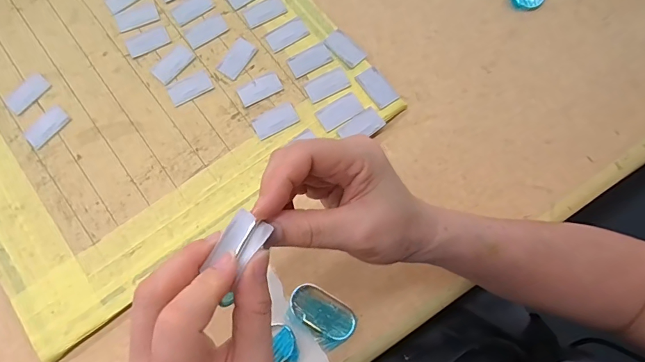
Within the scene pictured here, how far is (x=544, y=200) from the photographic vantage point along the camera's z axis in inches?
14.72

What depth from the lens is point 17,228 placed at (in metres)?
0.34

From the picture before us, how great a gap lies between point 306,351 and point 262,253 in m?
0.16

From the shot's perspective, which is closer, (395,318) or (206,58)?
(395,318)

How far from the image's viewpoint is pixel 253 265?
0.22 metres

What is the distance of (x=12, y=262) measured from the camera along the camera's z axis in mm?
338

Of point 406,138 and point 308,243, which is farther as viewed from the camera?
point 406,138

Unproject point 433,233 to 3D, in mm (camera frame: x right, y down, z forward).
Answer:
(73, 34, 271)

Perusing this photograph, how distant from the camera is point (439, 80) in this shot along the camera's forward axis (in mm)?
405

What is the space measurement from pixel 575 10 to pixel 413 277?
334 mm

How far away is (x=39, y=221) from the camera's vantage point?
0.35 metres

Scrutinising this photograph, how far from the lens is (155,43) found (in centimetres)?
39.1

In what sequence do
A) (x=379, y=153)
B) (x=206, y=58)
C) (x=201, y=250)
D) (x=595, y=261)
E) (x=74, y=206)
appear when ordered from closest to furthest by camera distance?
(x=201, y=250), (x=379, y=153), (x=595, y=261), (x=74, y=206), (x=206, y=58)

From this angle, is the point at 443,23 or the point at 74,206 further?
the point at 443,23

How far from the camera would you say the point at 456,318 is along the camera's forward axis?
0.52 metres

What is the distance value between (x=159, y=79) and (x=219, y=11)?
0.312 ft

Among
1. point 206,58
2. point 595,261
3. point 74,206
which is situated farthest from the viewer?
point 206,58

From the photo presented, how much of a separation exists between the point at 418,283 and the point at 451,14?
280 millimetres

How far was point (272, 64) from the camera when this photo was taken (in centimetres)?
39.4

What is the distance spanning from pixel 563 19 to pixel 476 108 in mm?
146

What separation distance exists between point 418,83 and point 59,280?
0.38 metres

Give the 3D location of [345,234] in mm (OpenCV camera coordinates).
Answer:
(13, 31, 234)

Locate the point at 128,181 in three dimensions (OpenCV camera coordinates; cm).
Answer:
(-18.1, 0.0, 36.2)
